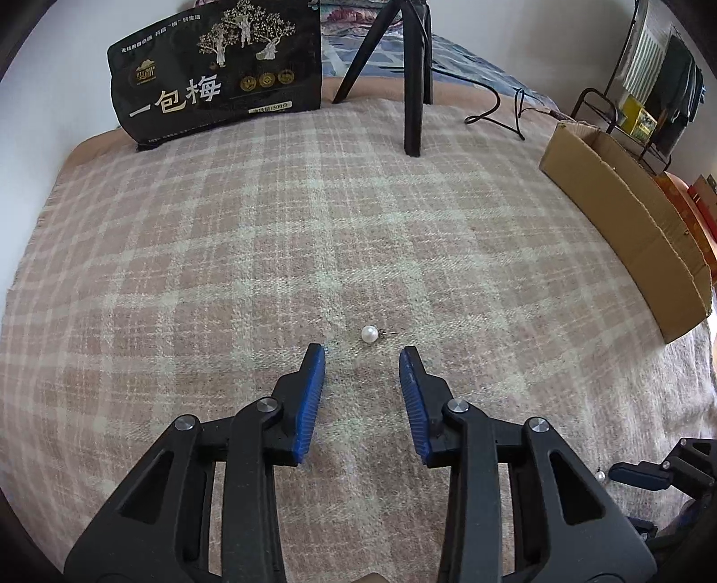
The Euclidean distance from the surface at 185,158 to the surface at 278,215 measures 5.5 inches.
In camera coordinates, the surface at 344,451 has a depth of 4.2 inches.
Measured in 3D, the distance from the surface at 550,431 to the surface at 344,451 is 3.3 inches.
Of the surface at 185,158 and the surface at 278,215, the camera is closer to the surface at 278,215.
The estimated depth of the surface at 339,384 from the camera is 4.8 inches.
